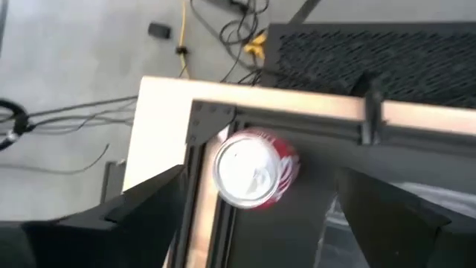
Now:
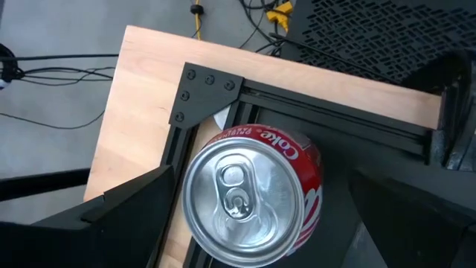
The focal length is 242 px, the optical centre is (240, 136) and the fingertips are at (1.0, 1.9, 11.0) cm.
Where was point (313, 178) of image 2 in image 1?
[285, 151]
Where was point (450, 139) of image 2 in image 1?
[371, 126]
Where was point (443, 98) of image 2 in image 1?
[365, 100]
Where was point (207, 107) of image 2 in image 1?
[212, 128]
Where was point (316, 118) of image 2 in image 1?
[289, 125]
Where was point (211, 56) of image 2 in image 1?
[211, 93]
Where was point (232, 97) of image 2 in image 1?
[229, 118]
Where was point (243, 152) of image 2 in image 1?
[244, 142]
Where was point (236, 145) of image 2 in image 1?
[239, 140]
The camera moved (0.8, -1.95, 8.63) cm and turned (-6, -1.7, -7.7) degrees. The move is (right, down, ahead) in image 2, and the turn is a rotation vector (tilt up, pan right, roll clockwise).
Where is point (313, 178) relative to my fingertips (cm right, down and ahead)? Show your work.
Same point in image 1: (285, 151)
Lens distortion: small
Corrected for the turn = (285, 151) rotated by (6, 1.7, 7.7) degrees = (292, 132)
Parallax in y = 132 − 178 = -46 px
Pixels from centre = 132 − 136 = -4 px
Depth = (focal length × move down − pixels from centre × move ahead) / parallax = (242 × (-1.95) − (-4) × 8.63) / (-46) = (-471.9 − (-34.52)) / (-46) = -437.38 / (-46) = 9.5 cm
Right of the camera = (x − centre x) × depth / focal length = (313 − 240) × 9.5 / 242 = 2.9 cm
Down from the camera = (y − centre y) × depth / focal length = (178 − 136) × 9.5 / 242 = 1.6 cm
Offset = (right, down, depth) − fingertips = (2.9, 1.6, 9.5) − (1.0, 1.9, 11.0) = (1.9, -0.3, -1.5) cm
Between the fingers? yes
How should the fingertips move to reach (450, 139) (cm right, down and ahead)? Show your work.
Same point in image 1: (371, 126)
Lens distortion: small
Corrected for the turn = (371, 126) rotated by (6, 1.7, 7.7) degrees = (383, 119)
Parallax in x = 383 − 450 = -67 px
Pixels from centre = 383 − 240 = 143 px
Depth = (focal length × move right − pixels from centre × move ahead) / parallax = (242 × 0.8 − 143 × 8.63) / (-67) = (193.6 − 1234.09) / (-67) = -1040.49 / (-67) = 15.5 cm
Right of the camera = (x − centre x) × depth / focal length = (450 − 240) × 15.5 / 242 = 13.5 cm
Down from the camera = (y − centre y) × depth / focal length = (139 − 136) × 15.5 / 242 = 0.2 cm
Offset = (right, down, depth) − fingertips = (13.5, 0.2, 15.5) − (1.0, 1.9, 11.0) = (12.5, -1.7, 4.5) cm
Between the fingers? no
